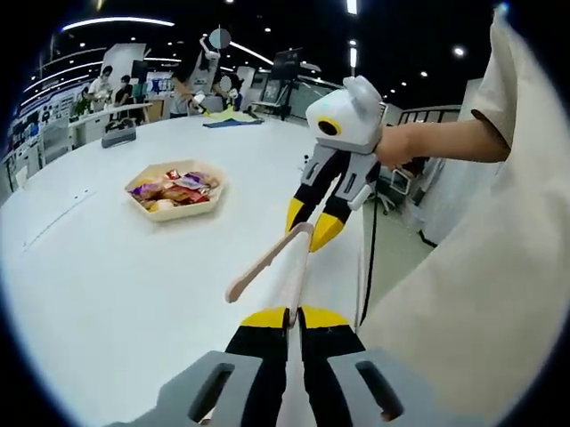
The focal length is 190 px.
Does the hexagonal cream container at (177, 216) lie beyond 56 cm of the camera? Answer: nope
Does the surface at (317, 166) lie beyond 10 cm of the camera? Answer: yep
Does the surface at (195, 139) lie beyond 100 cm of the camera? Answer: nope
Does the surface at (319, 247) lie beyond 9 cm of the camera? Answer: yep
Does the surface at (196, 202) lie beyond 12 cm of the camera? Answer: yep
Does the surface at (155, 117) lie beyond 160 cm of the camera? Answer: yep
